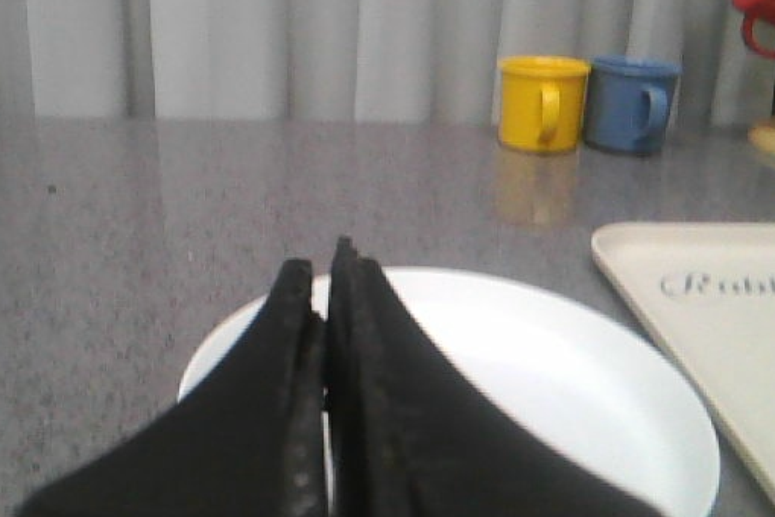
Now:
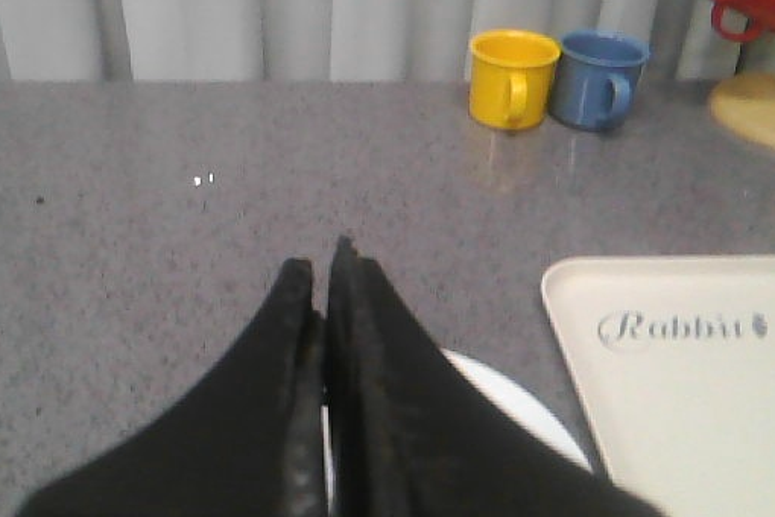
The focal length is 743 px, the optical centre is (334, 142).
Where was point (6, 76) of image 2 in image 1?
[30, 114]
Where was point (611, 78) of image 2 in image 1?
[646, 89]
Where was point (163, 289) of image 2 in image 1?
[177, 252]
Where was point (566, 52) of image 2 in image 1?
[597, 67]
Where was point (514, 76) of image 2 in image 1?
[545, 86]
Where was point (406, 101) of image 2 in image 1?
[433, 133]
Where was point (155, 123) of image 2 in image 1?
[176, 143]
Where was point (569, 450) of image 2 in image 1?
[643, 359]
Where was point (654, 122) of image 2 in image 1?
[694, 148]
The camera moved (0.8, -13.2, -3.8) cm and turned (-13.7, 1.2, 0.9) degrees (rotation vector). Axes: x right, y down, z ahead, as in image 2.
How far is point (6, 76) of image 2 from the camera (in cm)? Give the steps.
Same point in image 1: (30, 114)
Lens distortion: small
Corrected for the turn = (30, 114) rotated by (13.7, -1.2, -0.9) degrees = (-2, -65)
Shift in y = -65 - 76 = -141 px
Pixels from centre = -65 - 142 = -207 px
Depth = (focal length × move down - pixels from centre × move ahead) / shift = (743 × (-13.2) - (-207) × (-3.8)) / (-141) = (-9807.6 - 786.6) / (-141) = -10594.2 / (-141) = 75.1 cm
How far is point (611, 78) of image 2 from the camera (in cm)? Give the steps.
Same point in image 1: (646, 89)
Lens distortion: small
Corrected for the turn = (646, 89) rotated by (13.7, -1.2, -0.9) degrees = (640, -100)
Shift in y = -100 - 78 = -178 px
Pixels from centre = -100 - 142 = -242 px
Depth = (focal length × move down - pixels from centre × move ahead) / shift = (743 × (-13.2) - (-242) × (-3.8)) / (-178) = (-9807.6 - 919.6) / (-178) = -10727.2 / (-178) = 60.3 cm
